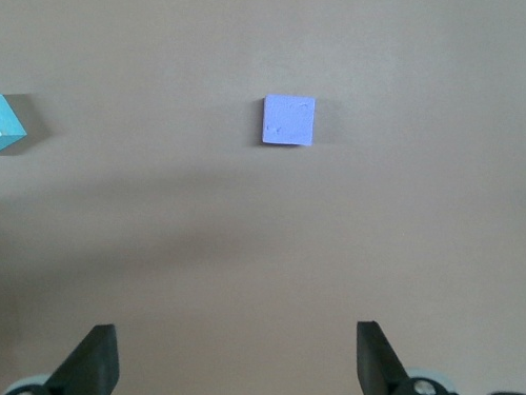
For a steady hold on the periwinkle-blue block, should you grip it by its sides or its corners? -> Sides
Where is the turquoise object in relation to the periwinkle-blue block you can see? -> The turquoise object is to the left of the periwinkle-blue block.
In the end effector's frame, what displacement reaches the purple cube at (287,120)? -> right 1.6 inches / up 3.6 inches / forward 13.9 inches
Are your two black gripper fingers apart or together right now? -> Apart
